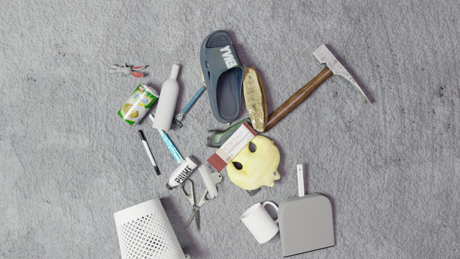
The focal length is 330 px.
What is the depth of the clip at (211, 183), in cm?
99.1
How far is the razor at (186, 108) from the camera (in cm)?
99.3
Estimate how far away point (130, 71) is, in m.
0.980
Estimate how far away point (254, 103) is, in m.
0.932
